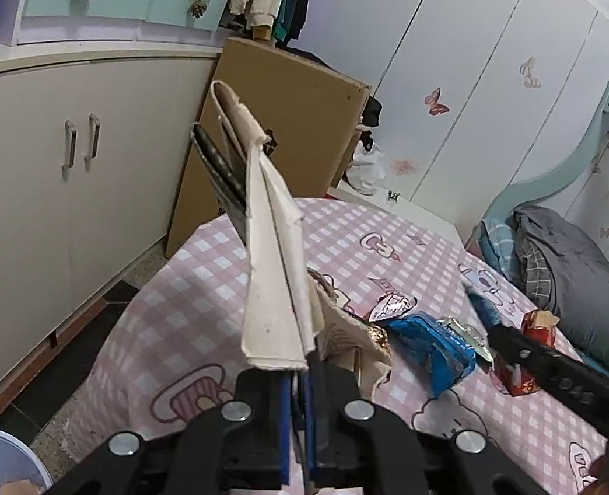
the beige printed paper bag located at [273, 267] distance from viewpoint	3.7 in.
lens-to-spot at pixel [304, 124] distance	39.2 in.
camera range to the spot at pixel [452, 79]	56.8 in.
depth of the spot at pixel [312, 44]	56.9 in.
depth diff the spot at pixel [515, 239] - the spot at pixel [466, 425]	48.0 in.
